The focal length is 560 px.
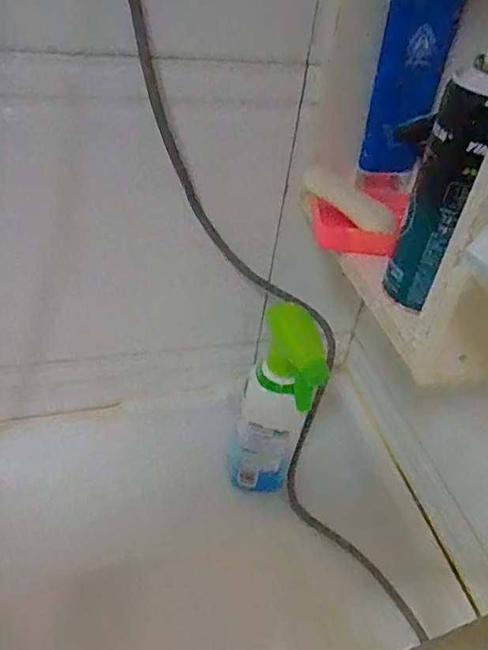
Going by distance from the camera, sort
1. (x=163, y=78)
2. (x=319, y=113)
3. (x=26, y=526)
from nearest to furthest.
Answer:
(x=163, y=78), (x=319, y=113), (x=26, y=526)

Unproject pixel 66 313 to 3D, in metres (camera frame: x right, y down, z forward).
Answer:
(-0.177, -0.011, 0.558)

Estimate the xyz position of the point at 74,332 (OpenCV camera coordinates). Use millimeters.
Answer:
(-173, 7, 573)

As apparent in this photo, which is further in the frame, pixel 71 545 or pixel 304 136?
pixel 71 545

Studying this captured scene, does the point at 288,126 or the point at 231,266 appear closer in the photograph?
the point at 288,126

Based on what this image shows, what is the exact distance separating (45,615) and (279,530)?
0.247 meters

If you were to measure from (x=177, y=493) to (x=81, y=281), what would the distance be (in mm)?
246

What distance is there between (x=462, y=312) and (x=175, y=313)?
1.107 ft

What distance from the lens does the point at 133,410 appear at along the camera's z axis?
0.647 meters

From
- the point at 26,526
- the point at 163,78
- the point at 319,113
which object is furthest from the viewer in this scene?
the point at 26,526

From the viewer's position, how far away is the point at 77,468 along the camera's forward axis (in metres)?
0.594

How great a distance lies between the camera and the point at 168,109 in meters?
0.460

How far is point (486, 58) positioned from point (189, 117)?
253mm

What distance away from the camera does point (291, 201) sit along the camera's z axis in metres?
0.539

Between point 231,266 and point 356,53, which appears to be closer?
point 356,53

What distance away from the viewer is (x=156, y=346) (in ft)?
2.009

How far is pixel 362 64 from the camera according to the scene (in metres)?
0.450

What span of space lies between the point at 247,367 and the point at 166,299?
0.452 feet

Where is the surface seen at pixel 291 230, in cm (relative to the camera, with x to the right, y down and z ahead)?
(4.8, -9.4, 55.7)

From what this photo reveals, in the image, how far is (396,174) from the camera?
495 mm

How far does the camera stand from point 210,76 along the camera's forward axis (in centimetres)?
45.1

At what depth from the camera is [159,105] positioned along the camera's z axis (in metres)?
0.451

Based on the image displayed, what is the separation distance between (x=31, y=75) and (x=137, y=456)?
0.384m
